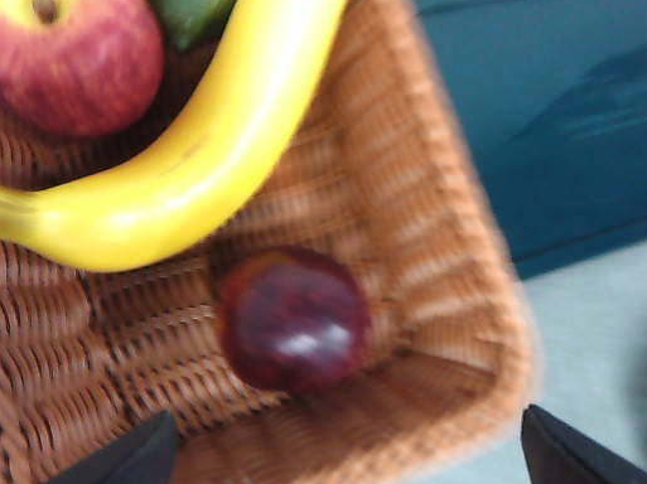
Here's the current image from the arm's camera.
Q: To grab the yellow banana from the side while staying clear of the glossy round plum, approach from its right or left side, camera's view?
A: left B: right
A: A
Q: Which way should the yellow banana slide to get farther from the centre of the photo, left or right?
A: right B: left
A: B
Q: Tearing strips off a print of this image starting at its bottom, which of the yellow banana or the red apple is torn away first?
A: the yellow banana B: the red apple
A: A
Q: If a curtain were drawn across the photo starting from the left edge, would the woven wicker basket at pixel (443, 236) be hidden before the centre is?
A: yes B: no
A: B
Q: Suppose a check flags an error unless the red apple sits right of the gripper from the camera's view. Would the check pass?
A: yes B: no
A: B
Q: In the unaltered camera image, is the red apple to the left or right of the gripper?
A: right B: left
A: B
